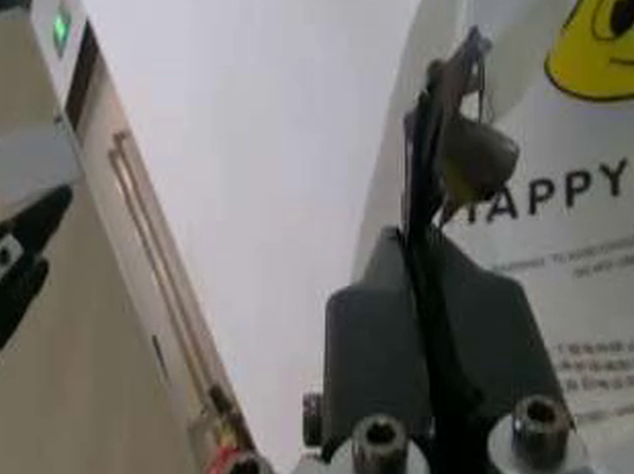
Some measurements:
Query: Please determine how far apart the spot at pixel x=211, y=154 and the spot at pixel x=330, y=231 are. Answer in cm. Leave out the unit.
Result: 23
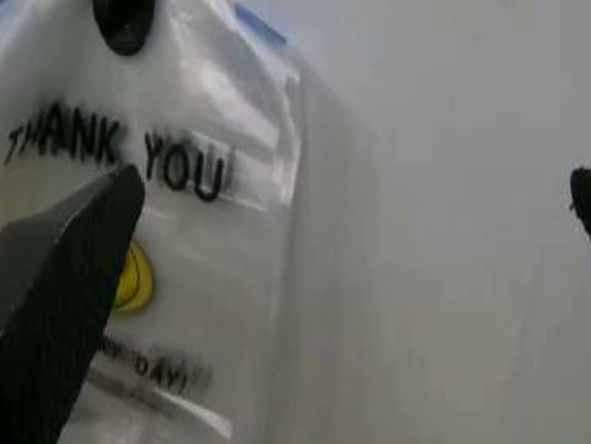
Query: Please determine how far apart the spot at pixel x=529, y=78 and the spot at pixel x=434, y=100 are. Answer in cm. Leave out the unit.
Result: 8
